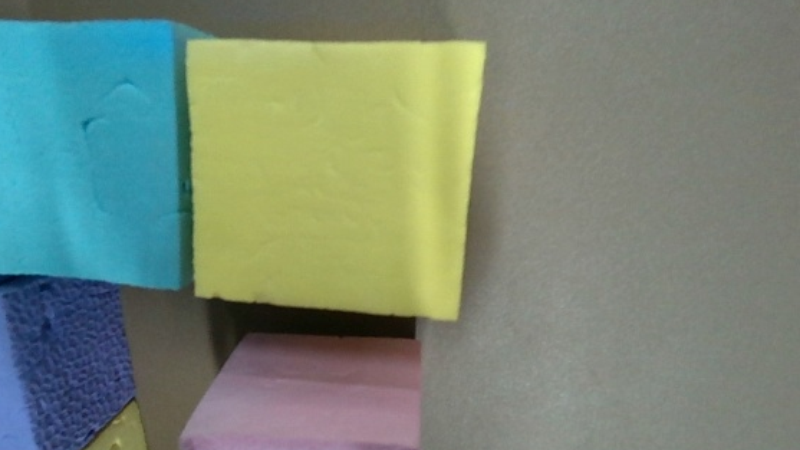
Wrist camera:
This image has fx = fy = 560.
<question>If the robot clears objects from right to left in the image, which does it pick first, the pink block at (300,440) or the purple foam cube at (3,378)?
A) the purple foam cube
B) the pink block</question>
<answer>B</answer>
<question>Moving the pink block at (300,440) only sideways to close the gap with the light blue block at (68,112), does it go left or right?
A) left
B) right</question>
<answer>A</answer>
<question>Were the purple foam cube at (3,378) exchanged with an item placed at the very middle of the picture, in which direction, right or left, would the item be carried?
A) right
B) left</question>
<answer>B</answer>
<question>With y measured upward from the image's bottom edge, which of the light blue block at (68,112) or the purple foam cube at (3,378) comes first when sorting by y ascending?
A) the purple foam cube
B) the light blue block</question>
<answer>A</answer>
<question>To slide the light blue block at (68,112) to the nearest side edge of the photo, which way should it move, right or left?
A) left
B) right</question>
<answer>A</answer>
